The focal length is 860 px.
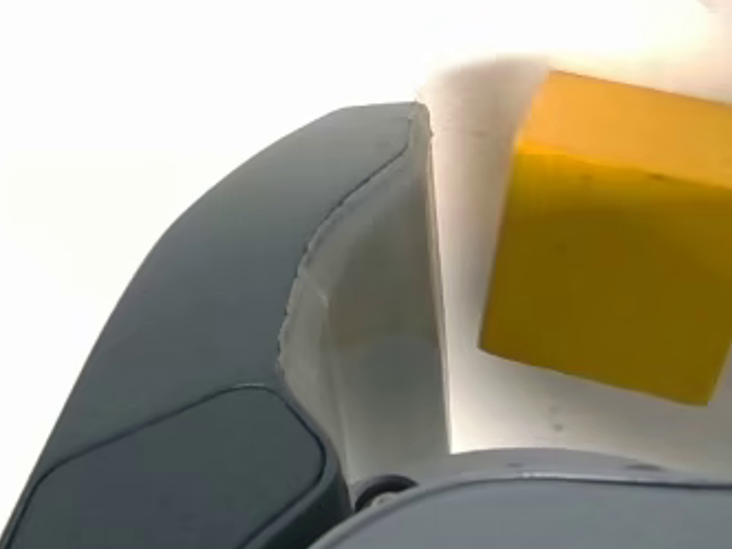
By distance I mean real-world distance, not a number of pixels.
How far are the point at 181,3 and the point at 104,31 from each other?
0.020 metres

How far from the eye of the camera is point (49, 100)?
0.199 metres

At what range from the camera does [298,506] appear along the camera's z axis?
0.070m

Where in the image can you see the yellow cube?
(631, 230)

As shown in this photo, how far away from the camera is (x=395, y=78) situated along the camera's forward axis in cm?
16.9

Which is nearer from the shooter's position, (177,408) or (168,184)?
(177,408)

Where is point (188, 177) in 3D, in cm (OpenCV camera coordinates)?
(-4.0, -2.3, 19.9)

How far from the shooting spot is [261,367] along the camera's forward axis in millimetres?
81

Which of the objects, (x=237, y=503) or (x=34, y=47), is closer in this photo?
(x=237, y=503)

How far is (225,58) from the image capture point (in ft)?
0.594

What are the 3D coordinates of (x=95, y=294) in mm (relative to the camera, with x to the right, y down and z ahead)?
(-69, 5, 228)

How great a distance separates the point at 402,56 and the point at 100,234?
95 millimetres

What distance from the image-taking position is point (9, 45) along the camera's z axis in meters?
0.198

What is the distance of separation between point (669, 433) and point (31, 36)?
0.167 m

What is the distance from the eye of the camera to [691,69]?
0.148m

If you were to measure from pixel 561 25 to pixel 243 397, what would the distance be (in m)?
0.104

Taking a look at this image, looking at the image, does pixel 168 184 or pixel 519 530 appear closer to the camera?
pixel 519 530

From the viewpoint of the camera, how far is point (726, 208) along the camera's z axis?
11.7cm
